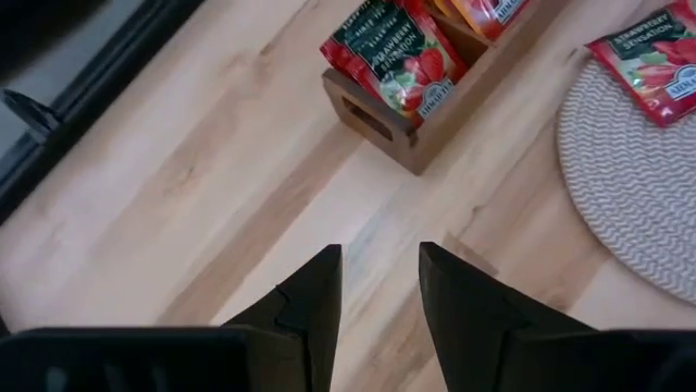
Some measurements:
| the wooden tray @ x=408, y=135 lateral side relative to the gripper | right |
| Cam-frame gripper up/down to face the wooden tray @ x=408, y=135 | up |
